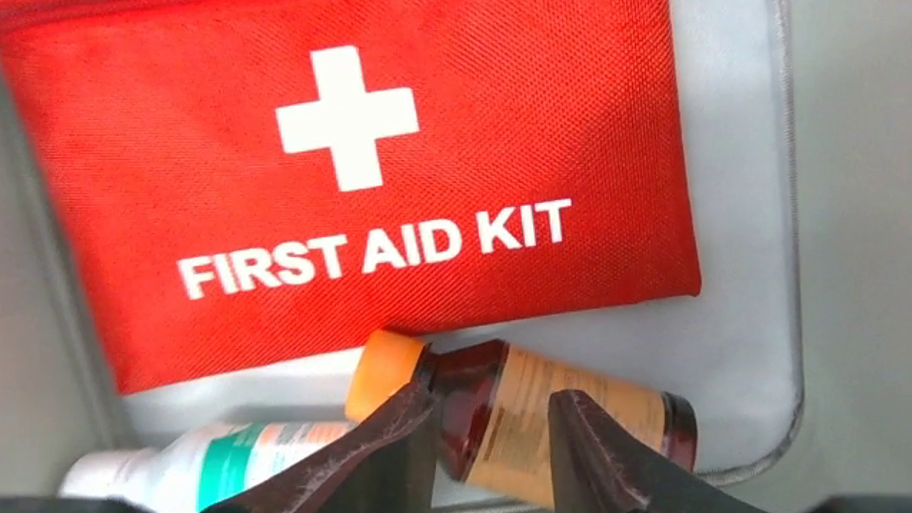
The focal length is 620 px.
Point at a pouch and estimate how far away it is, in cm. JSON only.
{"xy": [349, 157], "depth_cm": 16.9}
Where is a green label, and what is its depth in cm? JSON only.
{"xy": [228, 455], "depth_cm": 18.4}
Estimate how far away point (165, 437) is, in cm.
21.4
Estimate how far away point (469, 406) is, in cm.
17.7
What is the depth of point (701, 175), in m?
0.197
